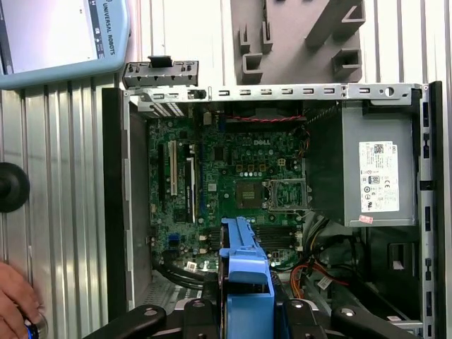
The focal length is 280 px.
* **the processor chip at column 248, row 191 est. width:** 4.2 cm
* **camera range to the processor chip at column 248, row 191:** 44.5 cm
